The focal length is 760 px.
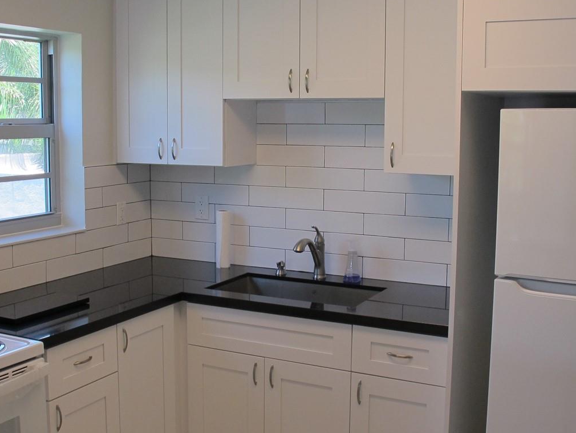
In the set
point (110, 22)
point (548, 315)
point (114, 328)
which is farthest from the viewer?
point (110, 22)

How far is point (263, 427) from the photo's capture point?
125 inches

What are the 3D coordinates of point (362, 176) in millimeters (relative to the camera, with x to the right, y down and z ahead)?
(340, -179, 3444)

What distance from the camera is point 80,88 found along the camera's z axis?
11.5 ft

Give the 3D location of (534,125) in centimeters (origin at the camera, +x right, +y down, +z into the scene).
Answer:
(78, -28, 241)

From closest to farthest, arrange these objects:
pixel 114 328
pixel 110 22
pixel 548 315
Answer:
pixel 548 315 → pixel 114 328 → pixel 110 22

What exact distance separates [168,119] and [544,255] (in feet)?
6.14

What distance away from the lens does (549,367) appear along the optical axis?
2447 millimetres

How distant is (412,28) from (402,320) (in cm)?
113

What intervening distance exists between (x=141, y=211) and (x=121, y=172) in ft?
0.85

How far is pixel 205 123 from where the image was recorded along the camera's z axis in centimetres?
346

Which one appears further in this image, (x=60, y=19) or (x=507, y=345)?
(x=60, y=19)

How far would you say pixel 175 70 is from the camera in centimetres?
351

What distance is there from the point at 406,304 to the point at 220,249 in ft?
3.49

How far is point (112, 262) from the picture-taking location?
375 centimetres

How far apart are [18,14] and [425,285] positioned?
6.84ft

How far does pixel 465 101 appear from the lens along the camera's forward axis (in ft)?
8.55

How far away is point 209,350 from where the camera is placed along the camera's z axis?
127 inches

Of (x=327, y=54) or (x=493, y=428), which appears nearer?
(x=493, y=428)

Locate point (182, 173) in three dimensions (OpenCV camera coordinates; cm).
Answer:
(-54, -22, 387)

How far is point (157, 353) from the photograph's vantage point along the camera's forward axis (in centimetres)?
316

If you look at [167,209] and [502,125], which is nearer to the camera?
[502,125]

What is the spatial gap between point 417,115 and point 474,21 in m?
0.57
